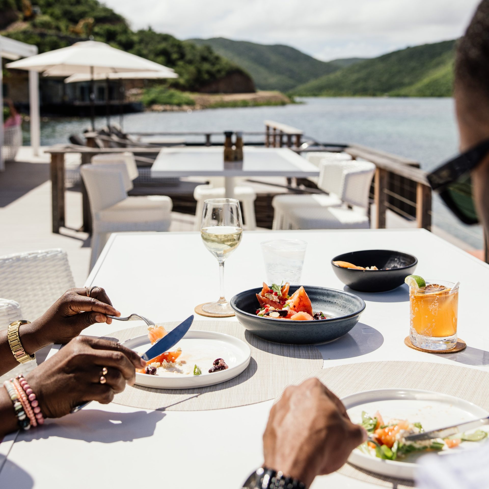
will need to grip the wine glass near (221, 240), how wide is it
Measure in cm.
around 7 centimeters
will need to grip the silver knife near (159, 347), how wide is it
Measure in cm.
around 2 centimeters
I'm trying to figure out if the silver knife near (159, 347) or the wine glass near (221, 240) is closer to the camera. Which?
the silver knife
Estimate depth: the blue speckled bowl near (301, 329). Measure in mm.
around 1428 millimeters
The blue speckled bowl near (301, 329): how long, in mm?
around 204 millimeters
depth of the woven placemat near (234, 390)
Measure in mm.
around 1309 millimeters
